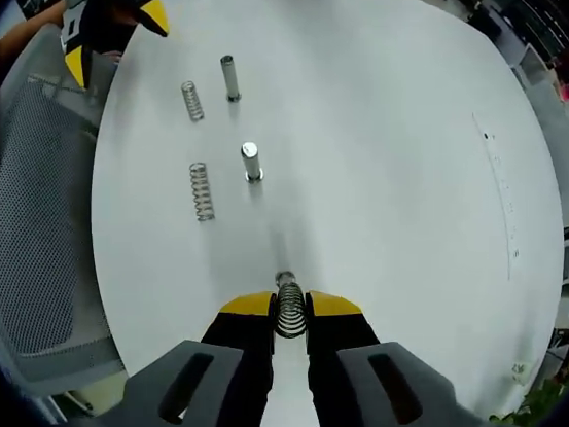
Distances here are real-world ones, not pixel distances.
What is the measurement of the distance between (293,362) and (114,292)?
0.642ft

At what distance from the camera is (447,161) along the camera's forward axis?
21.8 cm

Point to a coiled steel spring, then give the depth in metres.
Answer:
(290, 318), 0.099 metres

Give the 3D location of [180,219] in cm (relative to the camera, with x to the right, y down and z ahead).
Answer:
(-9.6, 0.7, 18.6)

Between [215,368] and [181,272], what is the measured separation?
148 mm

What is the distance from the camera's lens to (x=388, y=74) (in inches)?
9.19

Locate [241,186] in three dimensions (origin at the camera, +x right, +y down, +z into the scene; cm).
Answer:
(-3.9, -2.4, 19.4)

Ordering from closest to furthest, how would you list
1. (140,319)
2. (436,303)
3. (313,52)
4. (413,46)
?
(140,319), (436,303), (313,52), (413,46)

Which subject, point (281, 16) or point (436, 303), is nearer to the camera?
point (436, 303)

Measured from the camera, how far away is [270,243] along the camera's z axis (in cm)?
18.8

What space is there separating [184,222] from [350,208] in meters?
0.154

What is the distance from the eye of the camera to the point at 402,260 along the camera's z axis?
0.636ft

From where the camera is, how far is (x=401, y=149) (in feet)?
0.701

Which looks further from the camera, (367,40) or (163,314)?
(367,40)

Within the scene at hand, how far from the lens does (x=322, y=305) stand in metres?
0.095

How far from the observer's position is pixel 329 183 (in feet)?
0.657

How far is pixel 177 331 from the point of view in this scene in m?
0.168

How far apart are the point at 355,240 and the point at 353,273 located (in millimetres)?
31
